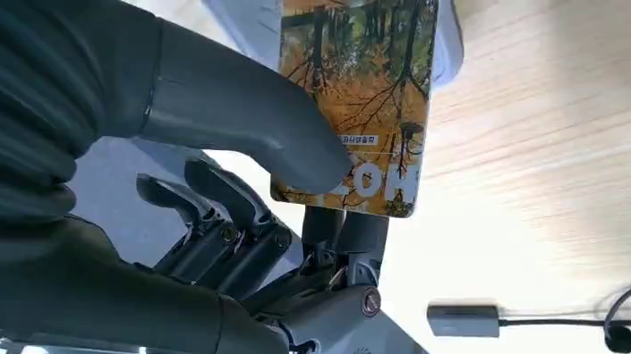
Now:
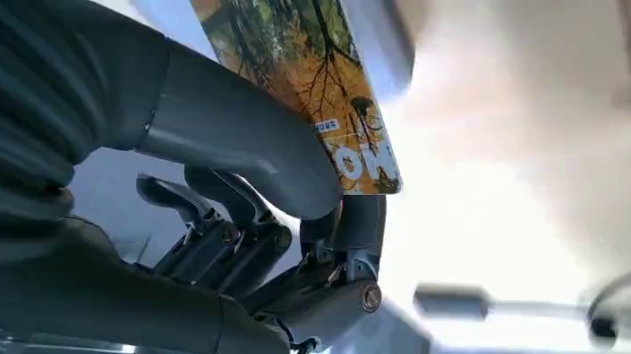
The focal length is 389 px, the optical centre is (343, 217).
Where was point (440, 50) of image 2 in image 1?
[485, 46]
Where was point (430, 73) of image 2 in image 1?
[471, 70]
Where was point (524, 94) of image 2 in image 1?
[561, 90]
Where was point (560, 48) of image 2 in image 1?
[602, 42]
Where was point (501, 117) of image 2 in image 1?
[536, 115]
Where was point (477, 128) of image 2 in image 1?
[511, 127]
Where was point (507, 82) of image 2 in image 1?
[547, 78]
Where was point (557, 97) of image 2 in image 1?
[593, 93]
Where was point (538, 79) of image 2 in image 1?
[577, 74]
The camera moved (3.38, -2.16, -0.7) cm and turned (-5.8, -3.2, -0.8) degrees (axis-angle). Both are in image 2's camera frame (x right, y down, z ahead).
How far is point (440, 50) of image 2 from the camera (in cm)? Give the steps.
Same point in image 1: (485, 46)
Lens distortion: small
Corrected for the turn = (485, 46) rotated by (5.8, 3.2, 0.8) degrees = (521, -6)
Disparity in x = 521 - 440 = 81 px
Pixels from centre = 521 - 343 = 178 px
Depth = (focal length * move right - pixels from centre * move ahead) / disparity = (389 * 3.38 - 178 * (-0.7)) / 81 = (1314.82 - (-124.6)) / 81 = 1439.42 / 81 = 17.8 cm
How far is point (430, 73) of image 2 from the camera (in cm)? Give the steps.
Same point in image 1: (471, 70)
Lens distortion: small
Corrected for the turn = (471, 70) rotated by (5.8, 3.2, 0.8) degrees = (505, 21)
Disparity in x = 505 - 430 = 75 px
Pixels from centre = 505 - 343 = 162 px
Depth = (focal length * move right - pixels from centre * move ahead) / disparity = (389 * 3.38 - 162 * (-0.7)) / 75 = (1314.82 - (-113.4)) / 75 = 1428.22 / 75 = 19.0 cm
